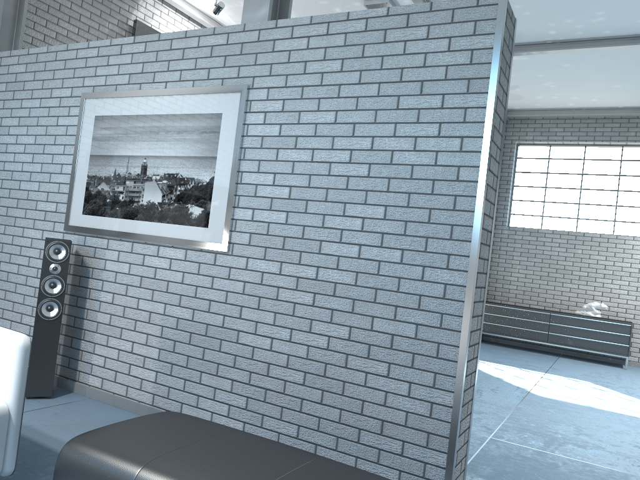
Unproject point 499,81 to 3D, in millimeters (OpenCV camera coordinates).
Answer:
(872, -771, 2698)

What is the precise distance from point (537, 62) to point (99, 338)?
6.37 m

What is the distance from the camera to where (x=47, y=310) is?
11.9 feet

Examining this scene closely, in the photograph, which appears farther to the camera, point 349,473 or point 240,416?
point 240,416

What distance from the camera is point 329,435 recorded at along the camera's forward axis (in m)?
2.91

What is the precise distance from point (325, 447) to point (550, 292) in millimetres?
7354

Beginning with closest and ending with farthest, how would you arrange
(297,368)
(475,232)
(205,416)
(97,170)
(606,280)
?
(475,232), (297,368), (205,416), (97,170), (606,280)

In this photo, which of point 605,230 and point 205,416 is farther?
point 605,230

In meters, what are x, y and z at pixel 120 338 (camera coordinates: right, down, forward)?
(-1.33, 0.65, 3.68)

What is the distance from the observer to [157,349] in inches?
139

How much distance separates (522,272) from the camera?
9438 millimetres

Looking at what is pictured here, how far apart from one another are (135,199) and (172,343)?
99 centimetres

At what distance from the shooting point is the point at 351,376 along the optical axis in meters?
2.87

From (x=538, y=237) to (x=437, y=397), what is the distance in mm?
7441

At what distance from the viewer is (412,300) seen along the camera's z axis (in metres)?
2.75

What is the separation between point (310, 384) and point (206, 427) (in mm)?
717

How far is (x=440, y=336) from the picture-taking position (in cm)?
267

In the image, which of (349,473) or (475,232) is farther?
(475,232)

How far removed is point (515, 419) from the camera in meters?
4.56

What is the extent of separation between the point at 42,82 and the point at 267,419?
3.13 m

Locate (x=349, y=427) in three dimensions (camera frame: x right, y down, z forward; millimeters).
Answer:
(153, 965, 2858)

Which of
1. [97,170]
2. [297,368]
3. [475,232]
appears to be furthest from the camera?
[97,170]

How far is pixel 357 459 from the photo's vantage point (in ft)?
9.26
